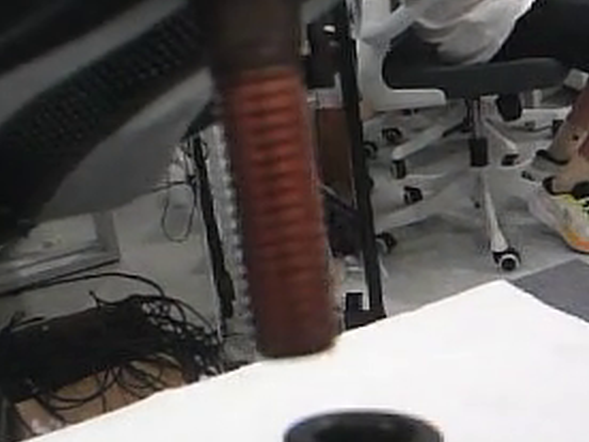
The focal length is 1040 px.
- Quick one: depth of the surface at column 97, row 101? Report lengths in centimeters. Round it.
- 13 cm or so.
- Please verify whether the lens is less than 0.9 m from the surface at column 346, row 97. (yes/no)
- No.
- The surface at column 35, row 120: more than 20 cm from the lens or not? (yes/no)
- No.
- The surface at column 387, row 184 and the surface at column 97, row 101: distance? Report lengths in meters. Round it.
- Best guess: 2.99 m.
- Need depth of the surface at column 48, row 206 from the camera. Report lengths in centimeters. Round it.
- About 15 cm.
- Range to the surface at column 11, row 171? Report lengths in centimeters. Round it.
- Somewhere near 14 cm.
